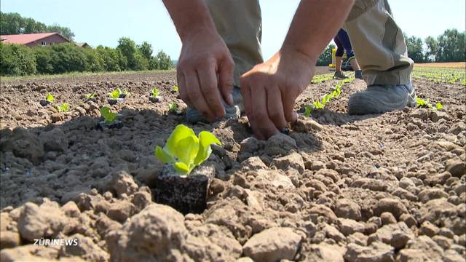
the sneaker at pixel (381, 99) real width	0.10 m
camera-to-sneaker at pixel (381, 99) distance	2.15 m
